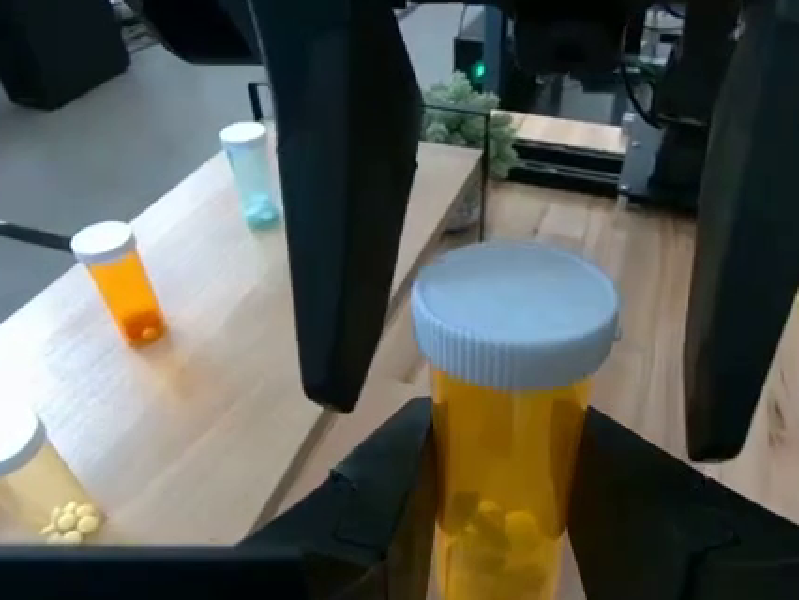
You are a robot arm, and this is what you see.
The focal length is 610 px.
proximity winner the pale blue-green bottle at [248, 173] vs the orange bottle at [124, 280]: the orange bottle
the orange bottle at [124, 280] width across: 2.4 cm
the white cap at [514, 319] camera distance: 8.0 cm
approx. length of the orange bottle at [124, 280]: 6.5 cm
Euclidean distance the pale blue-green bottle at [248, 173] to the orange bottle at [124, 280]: 11.2 cm
